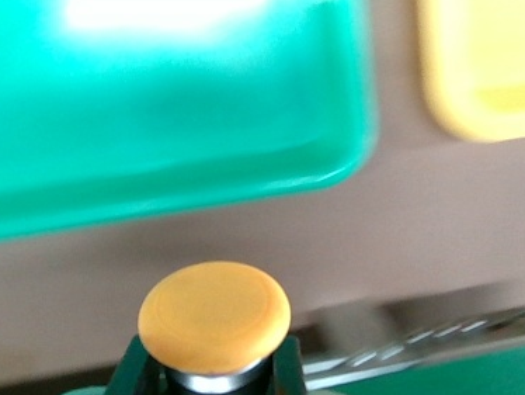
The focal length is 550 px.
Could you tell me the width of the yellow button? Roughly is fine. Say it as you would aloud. Thirty-nine millimetres
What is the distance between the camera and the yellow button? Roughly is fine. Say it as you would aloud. One hundred thirty-nine millimetres
